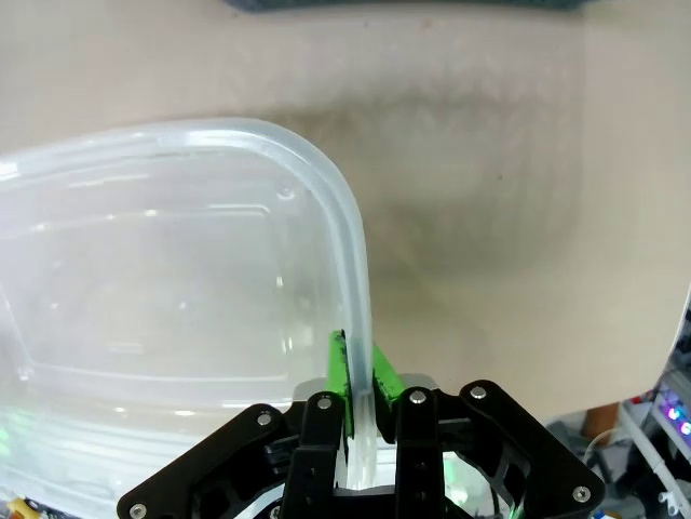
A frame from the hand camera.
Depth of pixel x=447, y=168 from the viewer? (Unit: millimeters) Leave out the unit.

192

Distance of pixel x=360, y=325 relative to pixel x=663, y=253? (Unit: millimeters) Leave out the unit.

233

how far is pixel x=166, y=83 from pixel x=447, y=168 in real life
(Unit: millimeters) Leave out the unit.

153

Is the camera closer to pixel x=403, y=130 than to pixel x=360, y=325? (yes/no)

No.

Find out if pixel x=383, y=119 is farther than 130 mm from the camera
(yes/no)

Yes.

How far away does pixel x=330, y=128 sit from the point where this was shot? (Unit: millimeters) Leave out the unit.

185

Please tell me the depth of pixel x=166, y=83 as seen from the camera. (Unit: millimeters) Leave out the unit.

174

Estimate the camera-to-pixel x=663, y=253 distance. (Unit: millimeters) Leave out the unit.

209

